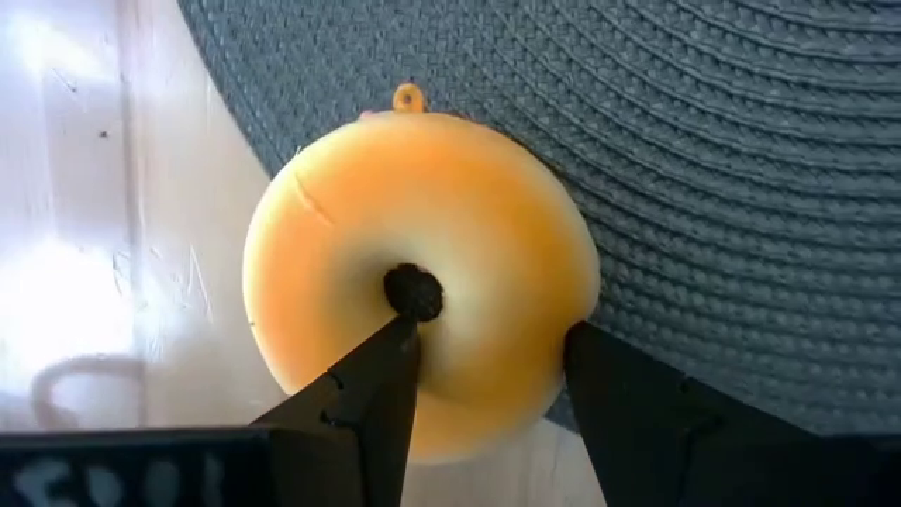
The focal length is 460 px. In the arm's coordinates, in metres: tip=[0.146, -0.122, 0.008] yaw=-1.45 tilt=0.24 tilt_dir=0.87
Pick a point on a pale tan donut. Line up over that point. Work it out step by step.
Pale tan donut: pixel (414, 189)
Where the gripper would land: (496, 337)
Gap right in the image ≈ -0.017 m
Gap up in the image ≈ 0.035 m
Image right, in the arm's axes = (cos(yaw), sin(yaw)) = (cos(-1.45), sin(-1.45)) = (0.121, -0.993)
Image up, in the arm's axes = (-sin(yaw), cos(yaw)) = (0.993, 0.121)
Move = gap right * image right + gap up * image up = -0.017 * (0.121, -0.993) + 0.035 * (0.993, 0.121) = (0.033, 0.021) m
New position = tip + move = (0.146, -0.122) + (0.033, 0.021) = (0.179, -0.101) m
Distance to move = sqrt(0.033^2 + 0.021^2) = 0.039 m
Already lined up (within 0.02 m)? 0.039 >= 0.02, so no
